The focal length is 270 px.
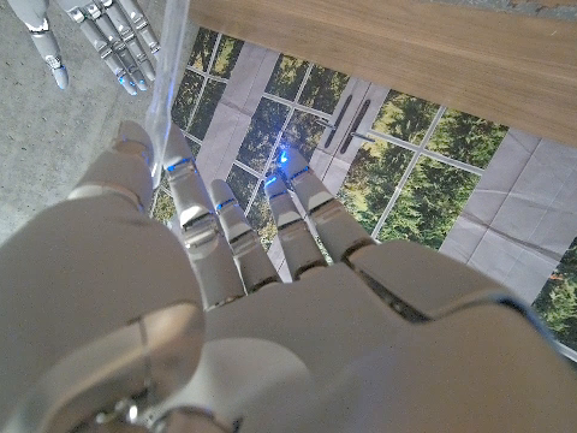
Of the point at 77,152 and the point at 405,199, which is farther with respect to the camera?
the point at 77,152

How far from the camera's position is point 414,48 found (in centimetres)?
46.6

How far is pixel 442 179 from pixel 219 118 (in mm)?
632

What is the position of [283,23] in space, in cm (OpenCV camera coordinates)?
(-1.6, -39.0, 60.2)

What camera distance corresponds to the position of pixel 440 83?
20.35 inches

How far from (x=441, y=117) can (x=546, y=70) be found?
0.203 meters

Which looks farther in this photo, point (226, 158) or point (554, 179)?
point (226, 158)

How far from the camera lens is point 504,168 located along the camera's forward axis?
53.0 centimetres

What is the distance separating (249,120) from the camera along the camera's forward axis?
2.592 ft

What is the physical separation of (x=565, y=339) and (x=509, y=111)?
0.345m

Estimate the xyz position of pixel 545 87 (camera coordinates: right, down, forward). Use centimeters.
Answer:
(34.2, -16.0, 40.7)

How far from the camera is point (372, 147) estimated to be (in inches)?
24.77

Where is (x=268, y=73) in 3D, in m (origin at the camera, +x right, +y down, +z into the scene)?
(-0.062, -0.376, 0.779)

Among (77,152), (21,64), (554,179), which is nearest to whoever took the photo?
(554,179)

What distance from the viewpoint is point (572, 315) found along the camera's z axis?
1.533 ft

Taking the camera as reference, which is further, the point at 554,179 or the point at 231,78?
the point at 231,78

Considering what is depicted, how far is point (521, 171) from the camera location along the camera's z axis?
0.520m

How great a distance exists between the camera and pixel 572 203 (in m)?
0.488

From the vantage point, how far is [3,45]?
1.915ft

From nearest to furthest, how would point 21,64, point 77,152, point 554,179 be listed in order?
point 554,179, point 21,64, point 77,152

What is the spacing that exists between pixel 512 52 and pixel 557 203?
0.262m

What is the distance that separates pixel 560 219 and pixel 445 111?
0.834 feet

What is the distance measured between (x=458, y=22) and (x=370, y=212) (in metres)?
0.327
